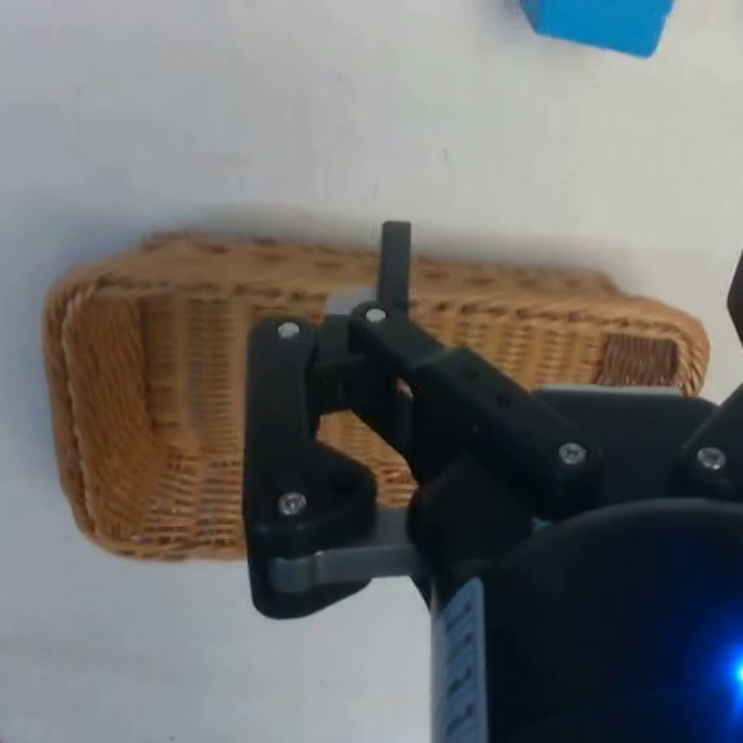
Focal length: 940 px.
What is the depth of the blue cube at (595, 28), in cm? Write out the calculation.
Actual size ≈ 4.7 cm
Endpoints: (536, 28), (663, 28)
Apparent size = 663 - 536 = 127 px
Distance = focal length · actual size / apparent size = 940 · 4.7 / 127 = 34.8 cm
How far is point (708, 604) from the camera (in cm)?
10.8
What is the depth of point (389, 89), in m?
0.41
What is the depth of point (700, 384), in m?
0.46
